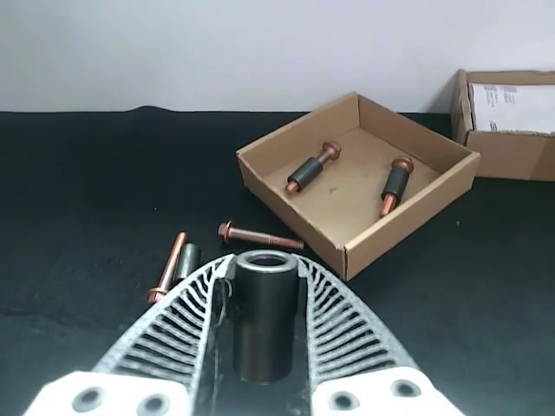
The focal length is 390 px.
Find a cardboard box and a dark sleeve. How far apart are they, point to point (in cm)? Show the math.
Cardboard box: at (415, 214), depth ≈ 30.9 cm
Dark sleeve: at (264, 321), depth ≈ 11.8 cm
Offset in the image plane ≈ 11.6 cm
Depth offset = 30.9 − 11.8 = 19.1 cm
Straight-line distance = √(offset in the image plane² + depth offset²) = √(11.6² + 19.1²) = 22.3 cm
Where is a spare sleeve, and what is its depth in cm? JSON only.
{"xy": [186, 261], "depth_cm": 31.4}
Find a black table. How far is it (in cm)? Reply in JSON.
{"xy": [78, 191], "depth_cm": 42.7}
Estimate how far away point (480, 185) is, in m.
0.353
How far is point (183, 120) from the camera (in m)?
0.501
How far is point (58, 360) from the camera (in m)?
0.288
